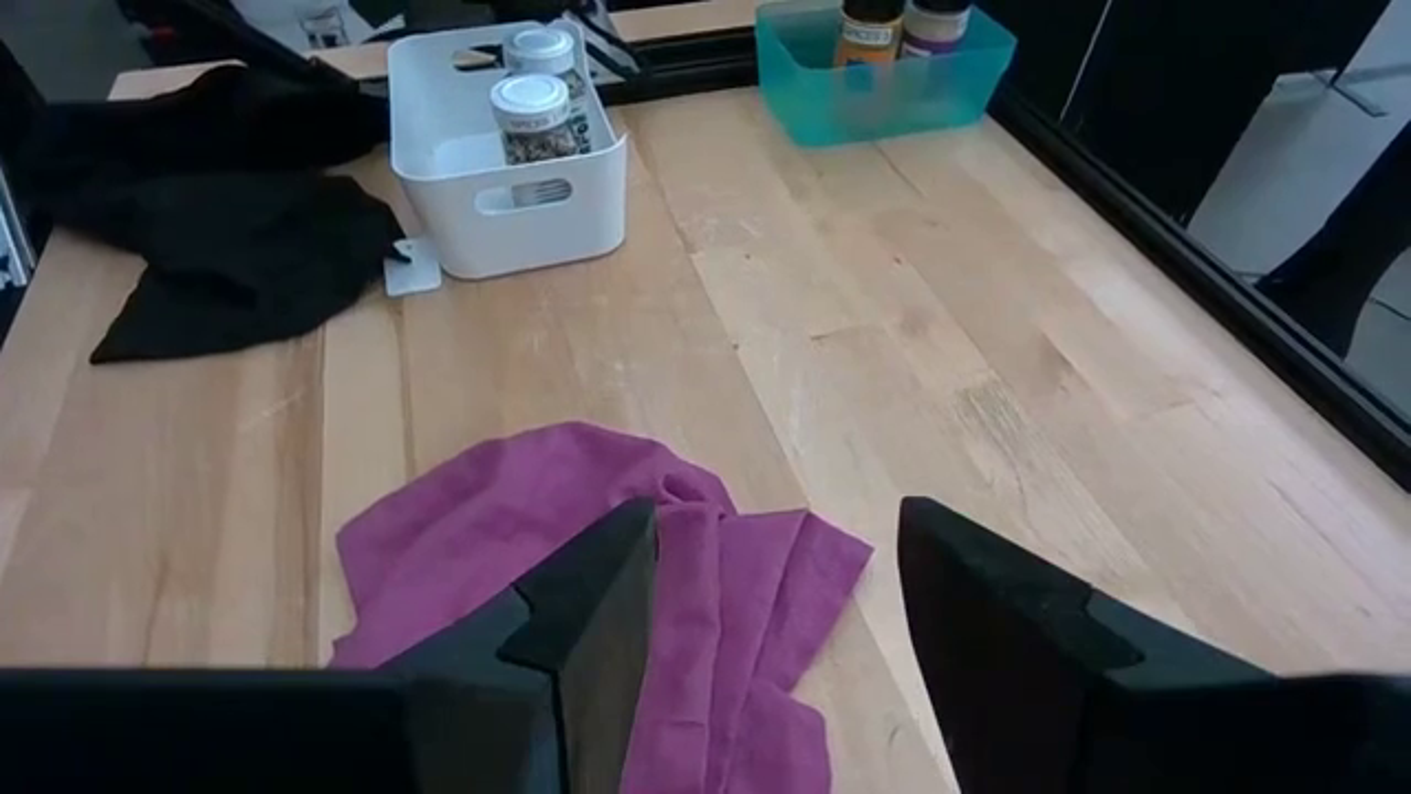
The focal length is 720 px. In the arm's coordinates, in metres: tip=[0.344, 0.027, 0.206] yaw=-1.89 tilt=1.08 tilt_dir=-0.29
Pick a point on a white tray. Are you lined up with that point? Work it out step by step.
White tray: pixel (530, 210)
Spot straight below the gripper: below the image
Gap right in the image ≈ -0.132 m
Gap up in the image ≈ 0.320 m
Image right, in the arm's axes = (cos(yaw), sin(yaw)) = (cos(-1.89), sin(-1.89)) = (-0.314, -0.949)
Image up, in the arm's axes = (-sin(yaw), cos(yaw)) = (0.949, -0.314)
Move = gap right × image right + gap up × image up = -0.132 × (-0.314, -0.949) + 0.320 × (0.949, -0.314) = (0.345, 0.025) m
Target = tip + move = (0.344, 0.027) + (0.345, 0.025) = (0.689, 0.052) m
Length of the move = √(0.345² + 0.025²) = 0.346 m
Lined up (within 0.02 m)? 0.346 ≥ 0.02, so no
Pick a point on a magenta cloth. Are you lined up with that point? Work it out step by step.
Magenta cloth: pixel (503, 512)
Spot straight below the gripper: below the image
Gap right in the image ≈ -0.117 m
Gap up in the image ≈ 0.117 m
Image right, in the arm's axes = (cos(yaw), sin(yaw)) = (cos(-1.89), sin(-1.89)) = (-0.314, -0.949)
Image up, in the arm's axes = (-sin(yaw), cos(yaw)) = (0.949, -0.314)
Move = gap right × image right + gap up × image up = -0.117 × (-0.314, -0.949) + 0.117 × (0.949, -0.314) = (0.148, 0.074) m
Target = tip + move = (0.344, 0.027) + (0.148, 0.074) = (0.492, 0.101) m
Length of the move = √(0.148² + 0.074²) = 0.165 m
Lined up (within 0.02 m)? 0.165 ≥ 0.02, so no
